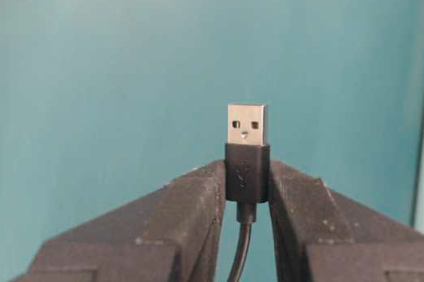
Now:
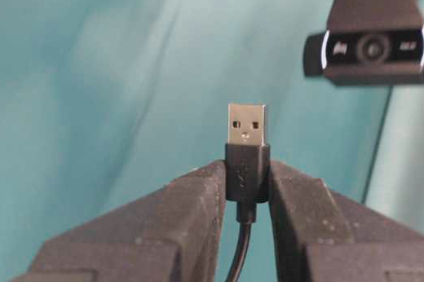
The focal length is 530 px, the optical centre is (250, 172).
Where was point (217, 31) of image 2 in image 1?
out of view
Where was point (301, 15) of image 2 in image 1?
out of view
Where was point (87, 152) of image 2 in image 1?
[76, 63]
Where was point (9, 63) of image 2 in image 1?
out of view
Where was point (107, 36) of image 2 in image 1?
out of view
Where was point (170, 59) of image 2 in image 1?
out of view
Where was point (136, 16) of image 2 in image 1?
out of view
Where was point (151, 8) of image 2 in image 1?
out of view
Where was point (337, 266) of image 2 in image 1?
on the gripper
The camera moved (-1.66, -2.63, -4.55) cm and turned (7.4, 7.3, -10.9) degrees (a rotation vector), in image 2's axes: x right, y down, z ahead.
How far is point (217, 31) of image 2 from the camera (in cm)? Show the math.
Same point in image 1: out of view, so can't triangulate
Estimated depth ≈ 35.4 cm
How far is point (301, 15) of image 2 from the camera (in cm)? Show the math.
Same point in image 1: out of view, so can't triangulate
Estimated depth ≈ 43.0 cm
